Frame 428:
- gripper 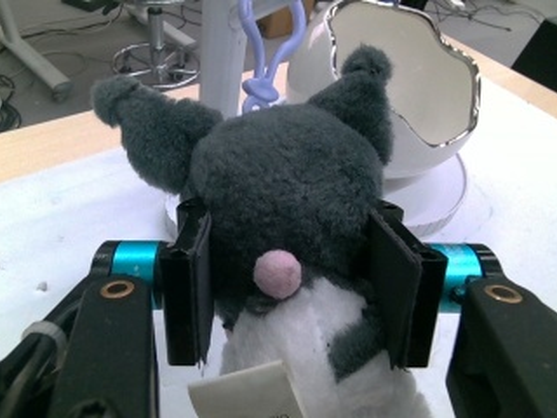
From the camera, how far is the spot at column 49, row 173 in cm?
25.2 centimetres.
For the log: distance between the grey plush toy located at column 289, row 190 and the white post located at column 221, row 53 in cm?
9.4 centimetres.
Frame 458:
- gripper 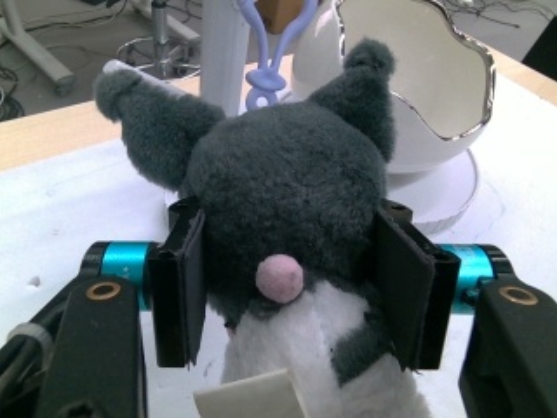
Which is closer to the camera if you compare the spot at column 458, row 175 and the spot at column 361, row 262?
The spot at column 361, row 262.
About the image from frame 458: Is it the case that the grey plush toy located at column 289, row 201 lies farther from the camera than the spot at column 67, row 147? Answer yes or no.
No.
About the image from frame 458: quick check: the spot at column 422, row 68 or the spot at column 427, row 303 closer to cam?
The spot at column 427, row 303.
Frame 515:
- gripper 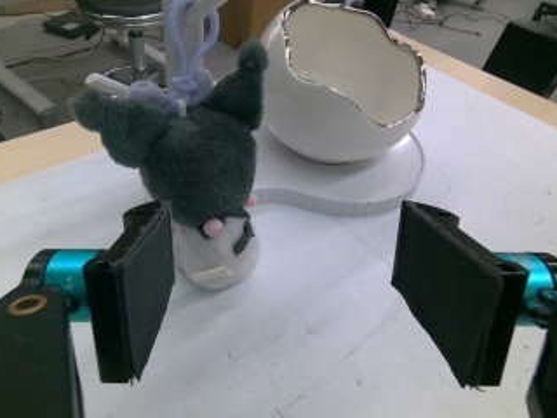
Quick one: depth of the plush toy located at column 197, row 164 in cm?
17.4 centimetres.
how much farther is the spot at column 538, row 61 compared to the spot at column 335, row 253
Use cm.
146.5 centimetres.
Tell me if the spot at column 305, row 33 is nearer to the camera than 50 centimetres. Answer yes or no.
Yes.
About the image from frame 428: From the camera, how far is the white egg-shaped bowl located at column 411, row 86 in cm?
30.3 centimetres.
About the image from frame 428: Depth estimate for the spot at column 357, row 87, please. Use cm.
10.3 centimetres.
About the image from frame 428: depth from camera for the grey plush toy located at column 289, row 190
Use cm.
8.5 centimetres.
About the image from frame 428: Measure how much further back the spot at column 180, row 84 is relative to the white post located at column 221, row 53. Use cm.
120.2 centimetres.
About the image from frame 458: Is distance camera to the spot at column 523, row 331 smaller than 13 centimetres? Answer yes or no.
Yes.
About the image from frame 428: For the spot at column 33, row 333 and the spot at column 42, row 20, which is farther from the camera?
The spot at column 42, row 20.
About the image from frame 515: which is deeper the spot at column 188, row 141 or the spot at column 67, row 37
The spot at column 67, row 37.
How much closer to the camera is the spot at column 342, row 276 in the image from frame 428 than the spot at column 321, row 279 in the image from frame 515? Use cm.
16.0 centimetres.
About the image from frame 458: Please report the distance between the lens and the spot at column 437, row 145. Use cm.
22.5 centimetres.
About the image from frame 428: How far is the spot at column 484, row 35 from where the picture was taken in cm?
241.8 centimetres.
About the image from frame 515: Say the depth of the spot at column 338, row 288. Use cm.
24.6 centimetres.
